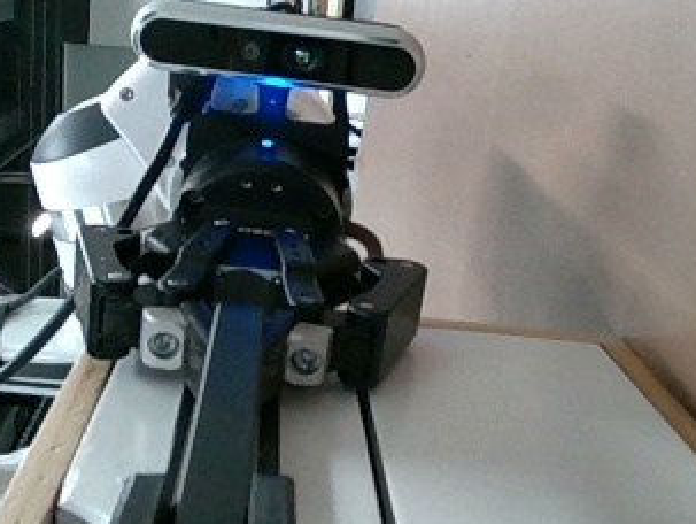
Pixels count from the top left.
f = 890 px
Question: From the camera's viewpoint, is pixel (605, 433) closer in than the bar at (233, 419)? Answer yes or no.
Answer: No

Question: Guess how far pixel (623, 311) is from the lens. No need to be exact.
Answer: 387mm

Question: Find the depth of pixel (166, 329). No need to be exact.
Answer: 266mm

